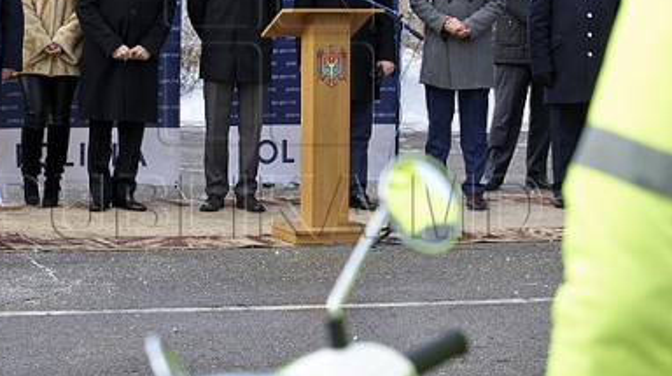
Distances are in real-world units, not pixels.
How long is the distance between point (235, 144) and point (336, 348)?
37.1ft

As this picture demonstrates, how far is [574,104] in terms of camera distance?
1268 centimetres

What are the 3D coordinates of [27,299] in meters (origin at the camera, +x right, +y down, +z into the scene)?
(-1.67, 0.61, 8.90)

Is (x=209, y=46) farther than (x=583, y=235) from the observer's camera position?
Yes

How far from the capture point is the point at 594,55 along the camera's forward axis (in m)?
12.6

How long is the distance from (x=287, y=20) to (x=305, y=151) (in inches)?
35.8

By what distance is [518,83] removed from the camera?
13641 mm

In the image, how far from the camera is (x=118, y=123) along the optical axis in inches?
482

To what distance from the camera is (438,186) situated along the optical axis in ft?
6.97

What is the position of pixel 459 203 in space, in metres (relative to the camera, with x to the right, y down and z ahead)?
(0.16, 0.02, 2.22)

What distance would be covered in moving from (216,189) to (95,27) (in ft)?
5.03

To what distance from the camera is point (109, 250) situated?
420 inches

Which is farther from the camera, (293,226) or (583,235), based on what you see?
(293,226)

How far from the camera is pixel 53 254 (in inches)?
411

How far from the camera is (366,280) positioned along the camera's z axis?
9595 millimetres

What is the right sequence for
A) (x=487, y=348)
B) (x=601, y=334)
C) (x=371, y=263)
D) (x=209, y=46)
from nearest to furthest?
(x=601, y=334)
(x=487, y=348)
(x=371, y=263)
(x=209, y=46)

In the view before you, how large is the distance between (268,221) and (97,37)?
184 centimetres

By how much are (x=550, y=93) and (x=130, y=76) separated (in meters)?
3.20

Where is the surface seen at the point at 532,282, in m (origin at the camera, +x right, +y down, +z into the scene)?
(1.16, 0.56, 9.82)

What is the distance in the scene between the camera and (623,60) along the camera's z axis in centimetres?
218

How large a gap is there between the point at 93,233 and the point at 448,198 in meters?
9.36

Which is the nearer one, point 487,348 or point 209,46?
point 487,348

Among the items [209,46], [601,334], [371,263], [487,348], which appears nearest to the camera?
[601,334]
